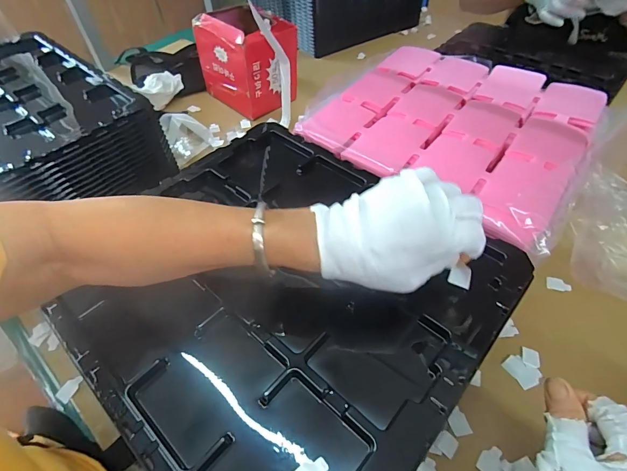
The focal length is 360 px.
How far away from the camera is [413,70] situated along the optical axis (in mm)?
541

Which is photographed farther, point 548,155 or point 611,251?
point 611,251

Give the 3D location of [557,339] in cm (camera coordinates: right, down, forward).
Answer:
(27.2, 11.5, 40.0)

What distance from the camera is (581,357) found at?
0.386 m

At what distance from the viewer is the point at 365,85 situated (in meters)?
0.524

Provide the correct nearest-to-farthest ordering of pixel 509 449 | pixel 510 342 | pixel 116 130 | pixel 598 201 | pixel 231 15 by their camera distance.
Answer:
pixel 509 449
pixel 510 342
pixel 116 130
pixel 598 201
pixel 231 15

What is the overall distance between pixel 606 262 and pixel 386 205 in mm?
346

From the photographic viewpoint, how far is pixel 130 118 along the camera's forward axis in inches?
17.60

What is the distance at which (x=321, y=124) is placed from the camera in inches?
18.63

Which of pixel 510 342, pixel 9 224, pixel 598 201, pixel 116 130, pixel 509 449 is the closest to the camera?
pixel 9 224

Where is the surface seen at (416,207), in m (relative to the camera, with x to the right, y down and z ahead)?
(0.075, -0.020, 0.262)

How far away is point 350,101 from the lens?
499mm

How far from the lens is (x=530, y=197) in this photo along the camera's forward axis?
14.16 inches

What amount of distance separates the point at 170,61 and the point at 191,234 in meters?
0.691

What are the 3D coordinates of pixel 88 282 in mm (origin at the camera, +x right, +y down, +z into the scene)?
(-176, 36, 282)

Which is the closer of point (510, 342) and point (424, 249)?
point (424, 249)

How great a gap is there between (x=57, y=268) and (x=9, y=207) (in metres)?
0.051

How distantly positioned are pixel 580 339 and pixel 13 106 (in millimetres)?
755

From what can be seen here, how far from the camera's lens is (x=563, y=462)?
0.222 m

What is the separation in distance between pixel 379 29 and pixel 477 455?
1007 mm

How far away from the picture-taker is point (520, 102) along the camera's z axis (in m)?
0.473

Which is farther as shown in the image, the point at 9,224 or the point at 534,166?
the point at 534,166

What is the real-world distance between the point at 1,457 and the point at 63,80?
50.3 cm
